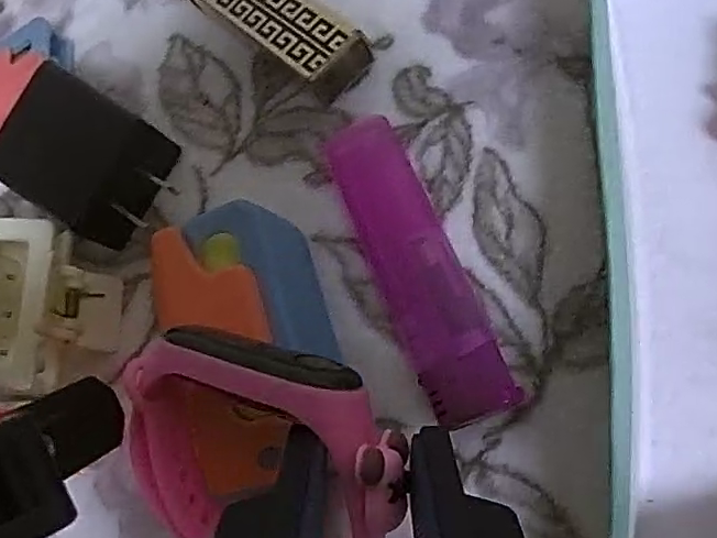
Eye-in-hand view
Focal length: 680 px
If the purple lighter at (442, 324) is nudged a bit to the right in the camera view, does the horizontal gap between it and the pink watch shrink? no
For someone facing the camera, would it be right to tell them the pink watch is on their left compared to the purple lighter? no
